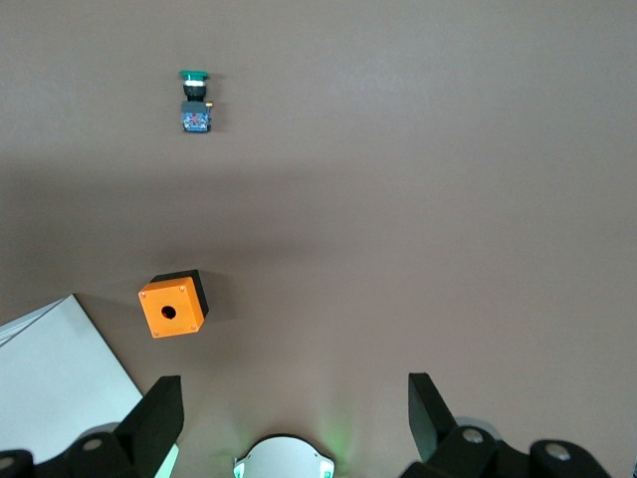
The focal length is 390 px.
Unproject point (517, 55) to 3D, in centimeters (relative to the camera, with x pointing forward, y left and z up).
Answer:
(52.6, -27.0, 25.5)

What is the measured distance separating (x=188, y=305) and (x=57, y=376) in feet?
0.655

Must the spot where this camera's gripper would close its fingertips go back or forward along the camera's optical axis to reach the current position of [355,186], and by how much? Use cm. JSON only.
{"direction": "forward", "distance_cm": 41.6}

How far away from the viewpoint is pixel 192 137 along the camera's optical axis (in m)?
0.556

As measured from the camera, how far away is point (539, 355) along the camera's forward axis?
2.209 ft

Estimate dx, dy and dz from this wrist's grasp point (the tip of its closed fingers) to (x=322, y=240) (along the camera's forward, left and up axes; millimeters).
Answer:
(441, -14, 60)

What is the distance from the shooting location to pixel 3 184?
22.54 inches

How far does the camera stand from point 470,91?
53.9 cm

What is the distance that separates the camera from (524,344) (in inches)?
26.25

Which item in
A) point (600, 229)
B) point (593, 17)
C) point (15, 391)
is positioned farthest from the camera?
point (600, 229)

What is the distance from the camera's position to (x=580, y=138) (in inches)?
22.08

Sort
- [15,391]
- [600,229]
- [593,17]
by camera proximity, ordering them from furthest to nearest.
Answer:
[600,229] > [593,17] > [15,391]

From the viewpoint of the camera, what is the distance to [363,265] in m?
0.619

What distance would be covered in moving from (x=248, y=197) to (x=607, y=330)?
649mm

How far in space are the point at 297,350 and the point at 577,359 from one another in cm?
49.8

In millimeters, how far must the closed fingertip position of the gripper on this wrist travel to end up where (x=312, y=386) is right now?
564

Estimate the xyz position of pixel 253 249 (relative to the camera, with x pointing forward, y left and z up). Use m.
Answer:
(0.609, 0.106, -0.014)

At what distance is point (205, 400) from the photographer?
0.697 meters

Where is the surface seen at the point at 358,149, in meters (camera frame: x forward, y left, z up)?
(0.563, -0.055, 0.132)

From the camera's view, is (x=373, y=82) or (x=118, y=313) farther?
(x=118, y=313)

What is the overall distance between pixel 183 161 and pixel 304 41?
241 millimetres

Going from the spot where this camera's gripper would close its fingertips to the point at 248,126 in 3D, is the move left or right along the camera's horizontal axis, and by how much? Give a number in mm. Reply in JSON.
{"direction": "left", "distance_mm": 93}

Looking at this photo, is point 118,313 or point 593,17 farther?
point 118,313

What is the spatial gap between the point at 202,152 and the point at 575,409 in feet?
2.622

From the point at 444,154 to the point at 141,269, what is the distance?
19.82 inches

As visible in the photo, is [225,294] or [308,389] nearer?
[225,294]

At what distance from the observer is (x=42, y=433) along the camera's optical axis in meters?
0.477
